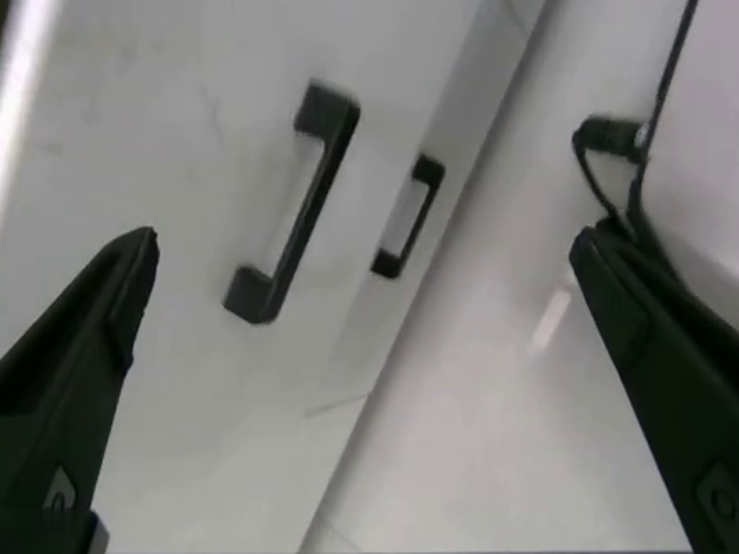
Query: I need the actual distance from the spot at (630, 514) to the spot at (595, 543), not the on-screen one.
Result: 44 millimetres
Query: Which is at a greater distance from the camera, the spot at (544, 543) or the spot at (505, 37)?
Result: the spot at (544, 543)
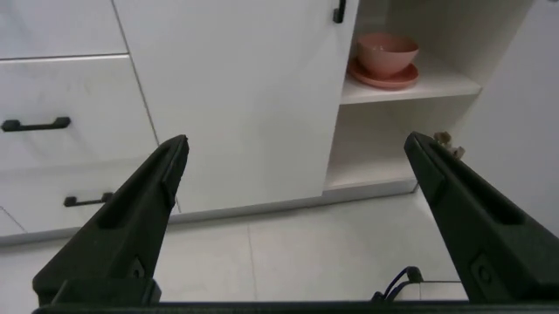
Query: I need the actual distance from the bowl at (386, 52) to the floor at (288, 262), not the on-screen one.
Result: 549 millimetres
Query: Which is at a greater distance from the camera, the bowl at (386, 52) or the floor at (288, 262)?
Result: the floor
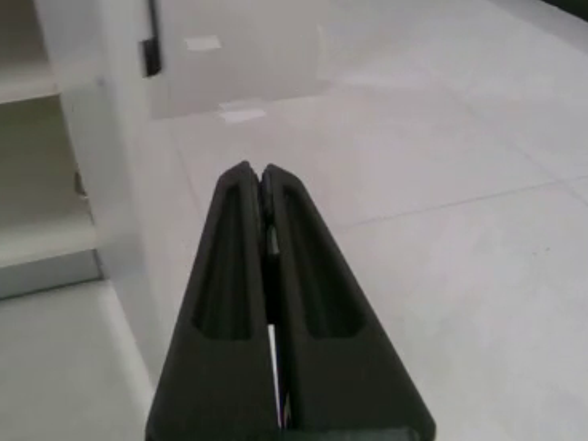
Query: I need the actual distance from the spot at (11, 403) to the spot at (488, 373), not the on-screen one.
Result: 680 millimetres
Query: Which is at a greater distance from the camera, the spot at (558, 42) or the spot at (23, 59)?
Result: the spot at (558, 42)
